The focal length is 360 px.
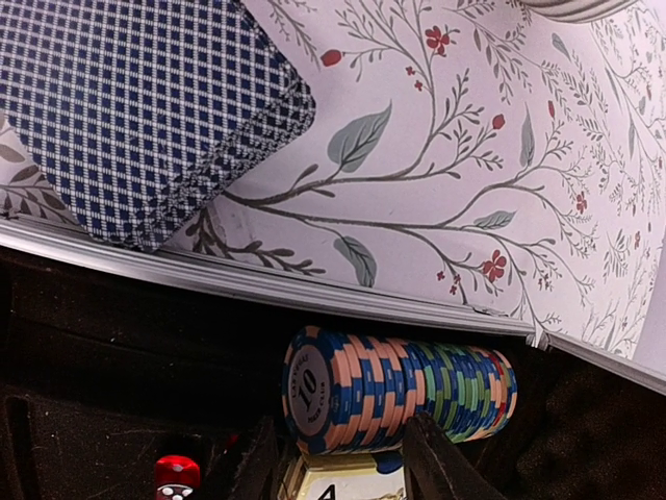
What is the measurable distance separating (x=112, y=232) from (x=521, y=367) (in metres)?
0.145

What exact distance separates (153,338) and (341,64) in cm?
11.1

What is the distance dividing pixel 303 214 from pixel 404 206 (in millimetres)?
40

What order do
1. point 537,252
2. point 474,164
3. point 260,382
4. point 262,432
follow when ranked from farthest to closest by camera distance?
point 537,252
point 474,164
point 260,382
point 262,432

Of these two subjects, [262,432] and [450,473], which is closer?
[450,473]

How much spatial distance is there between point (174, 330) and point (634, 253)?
0.342m

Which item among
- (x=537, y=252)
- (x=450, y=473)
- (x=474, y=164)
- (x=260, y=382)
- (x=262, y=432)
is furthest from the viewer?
(x=537, y=252)

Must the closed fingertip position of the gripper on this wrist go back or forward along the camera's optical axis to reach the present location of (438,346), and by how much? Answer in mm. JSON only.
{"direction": "forward", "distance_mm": 20}

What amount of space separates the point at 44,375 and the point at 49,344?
0.010 m

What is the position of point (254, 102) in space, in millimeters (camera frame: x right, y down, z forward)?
(-19, -35, 79)

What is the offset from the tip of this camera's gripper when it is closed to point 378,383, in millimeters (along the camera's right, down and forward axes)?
(11, -15, -1)

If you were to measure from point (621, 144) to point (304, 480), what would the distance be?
0.298 metres

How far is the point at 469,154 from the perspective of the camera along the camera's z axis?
141 millimetres

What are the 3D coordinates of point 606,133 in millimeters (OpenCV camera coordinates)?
(192, -81, 191)

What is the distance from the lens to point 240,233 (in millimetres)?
110

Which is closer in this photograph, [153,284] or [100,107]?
[100,107]

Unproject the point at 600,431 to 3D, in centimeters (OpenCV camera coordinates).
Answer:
(10.1, 7.0, 9.6)

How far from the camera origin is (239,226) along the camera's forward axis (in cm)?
10.9

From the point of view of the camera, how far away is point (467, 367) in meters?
0.109

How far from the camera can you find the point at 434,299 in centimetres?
14.4

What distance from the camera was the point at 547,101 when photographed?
159mm

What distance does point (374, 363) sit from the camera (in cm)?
9.5

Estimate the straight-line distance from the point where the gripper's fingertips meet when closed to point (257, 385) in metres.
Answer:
0.034

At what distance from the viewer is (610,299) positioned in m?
0.224

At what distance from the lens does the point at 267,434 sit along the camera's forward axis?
85mm

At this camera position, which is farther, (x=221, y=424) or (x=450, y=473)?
(x=221, y=424)

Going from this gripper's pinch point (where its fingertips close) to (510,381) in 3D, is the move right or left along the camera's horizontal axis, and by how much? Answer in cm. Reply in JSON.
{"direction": "right", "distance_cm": 6.4}
